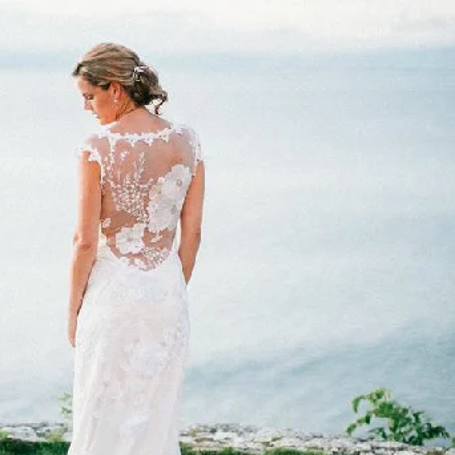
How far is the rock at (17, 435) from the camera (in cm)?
817.6
